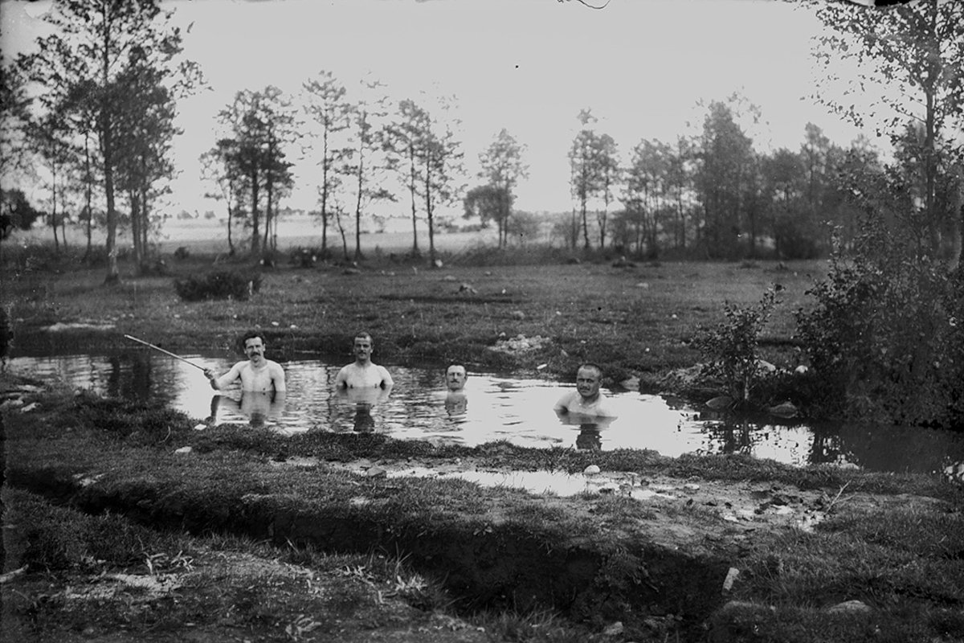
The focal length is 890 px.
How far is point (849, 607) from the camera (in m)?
4.777
